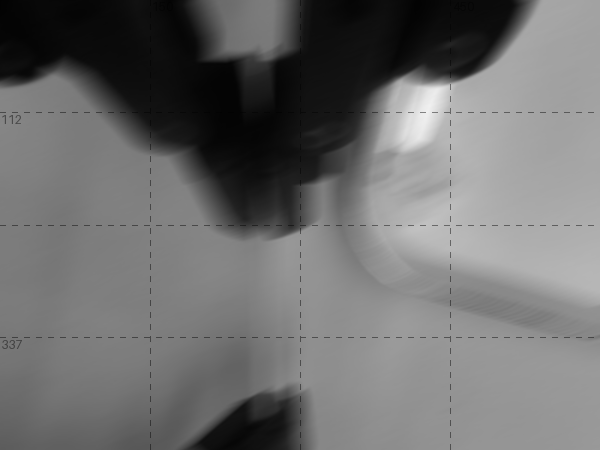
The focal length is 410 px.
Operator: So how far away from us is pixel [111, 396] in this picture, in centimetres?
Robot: 14.8 cm.
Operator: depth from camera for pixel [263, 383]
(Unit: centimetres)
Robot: 11.2 cm.
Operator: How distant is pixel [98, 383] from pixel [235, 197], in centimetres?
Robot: 10.5 cm.
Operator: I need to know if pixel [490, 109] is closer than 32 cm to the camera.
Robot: Yes.
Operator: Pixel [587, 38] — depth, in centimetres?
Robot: 12.8 cm.
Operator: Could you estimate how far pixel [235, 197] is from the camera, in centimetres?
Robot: 8.6 cm.
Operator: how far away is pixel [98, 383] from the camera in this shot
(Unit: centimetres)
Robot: 14.7 cm.
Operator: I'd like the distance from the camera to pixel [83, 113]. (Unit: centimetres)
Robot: 13.3 cm.
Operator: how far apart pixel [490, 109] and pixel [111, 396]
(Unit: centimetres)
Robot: 16.5 cm.
